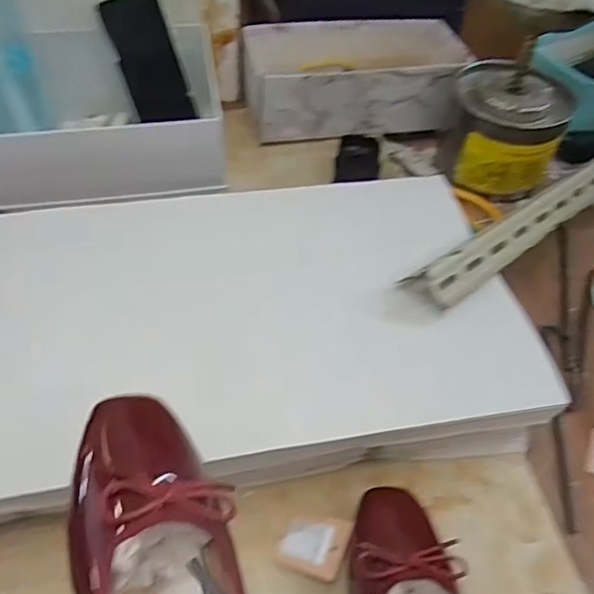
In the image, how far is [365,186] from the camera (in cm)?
55.0

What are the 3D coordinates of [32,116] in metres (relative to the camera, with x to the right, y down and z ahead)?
(-0.306, -0.209, 0.655)

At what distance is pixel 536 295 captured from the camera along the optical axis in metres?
0.620

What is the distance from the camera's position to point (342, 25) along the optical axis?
29.42 inches

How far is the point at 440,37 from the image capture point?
29.50 inches

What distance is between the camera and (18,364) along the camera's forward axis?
0.464 meters

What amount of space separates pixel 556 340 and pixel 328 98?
371 mm

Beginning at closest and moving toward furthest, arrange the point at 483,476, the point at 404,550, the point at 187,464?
the point at 187,464
the point at 404,550
the point at 483,476

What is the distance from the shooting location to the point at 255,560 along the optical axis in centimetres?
41.9

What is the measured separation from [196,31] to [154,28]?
1.82 inches

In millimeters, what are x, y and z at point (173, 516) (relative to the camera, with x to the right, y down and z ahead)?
(-59, 105, 271)

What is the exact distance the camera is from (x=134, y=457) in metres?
0.304

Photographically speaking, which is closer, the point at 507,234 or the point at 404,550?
the point at 404,550

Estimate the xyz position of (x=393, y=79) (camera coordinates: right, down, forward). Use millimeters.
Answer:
(115, -258, 679)

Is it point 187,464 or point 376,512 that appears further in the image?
point 376,512

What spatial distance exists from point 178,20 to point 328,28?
20.8 cm

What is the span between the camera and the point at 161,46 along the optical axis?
652 millimetres

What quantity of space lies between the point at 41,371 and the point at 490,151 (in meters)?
0.532

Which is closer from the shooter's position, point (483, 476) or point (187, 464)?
point (187, 464)

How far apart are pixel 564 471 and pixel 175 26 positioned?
1.978ft

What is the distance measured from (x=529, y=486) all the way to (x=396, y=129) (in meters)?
0.438

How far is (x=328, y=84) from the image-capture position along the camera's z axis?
2.189ft

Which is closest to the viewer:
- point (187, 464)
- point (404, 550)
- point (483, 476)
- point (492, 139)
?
point (187, 464)
